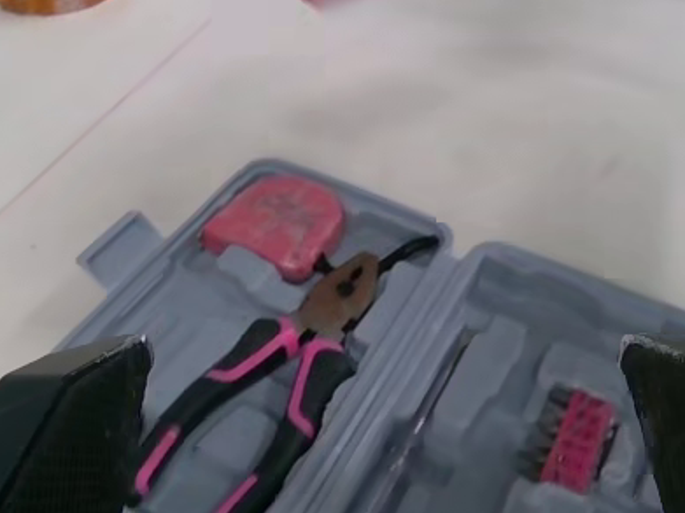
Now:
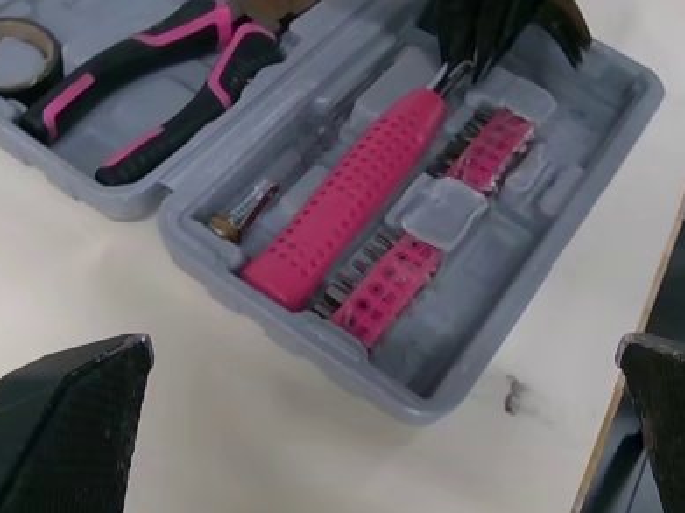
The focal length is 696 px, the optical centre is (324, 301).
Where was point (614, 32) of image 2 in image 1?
[653, 271]
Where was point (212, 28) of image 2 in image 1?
[281, 351]
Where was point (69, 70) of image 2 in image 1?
[151, 423]
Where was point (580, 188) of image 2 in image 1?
hidden
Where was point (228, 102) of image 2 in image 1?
[312, 432]
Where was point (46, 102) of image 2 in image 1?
[136, 465]
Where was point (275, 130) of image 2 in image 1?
[366, 459]
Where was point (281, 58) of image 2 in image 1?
[353, 371]
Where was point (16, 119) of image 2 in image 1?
hidden
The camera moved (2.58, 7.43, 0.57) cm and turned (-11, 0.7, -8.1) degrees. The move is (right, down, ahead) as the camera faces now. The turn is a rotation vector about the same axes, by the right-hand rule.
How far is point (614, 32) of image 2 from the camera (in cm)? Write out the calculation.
In image 1: (653, 271)
Lens distortion: small
Corrected for the turn = (653, 271) rotated by (11, -0.7, 8.1) degrees = (660, 183)
Shift in y = 183 − 32 = 151 px
Pixels from centre = 183 − 301 = -118 px
Depth = (focal length × move down − pixels from centre × move ahead) / shift = (696 × 7.43 − (-118) × 0.57) / 151 = (5171.28 − (-67.26)) / 151 = 5238.54 / 151 = 34.7 cm
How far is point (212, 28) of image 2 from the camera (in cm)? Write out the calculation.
In image 1: (281, 351)
Lens distortion: small
Corrected for the turn = (281, 351) rotated by (11, -0.7, 8.1) degrees = (275, 210)
Shift in y = 210 − 28 = 182 px
Pixels from centre = 210 − 301 = -91 px
Depth = (focal length × move down − pixels from centre × move ahead) / shift = (696 × 7.43 − (-91) × 0.57) / 182 = (5171.28 − (-51.87)) / 182 = 5223.15 / 182 = 28.7 cm
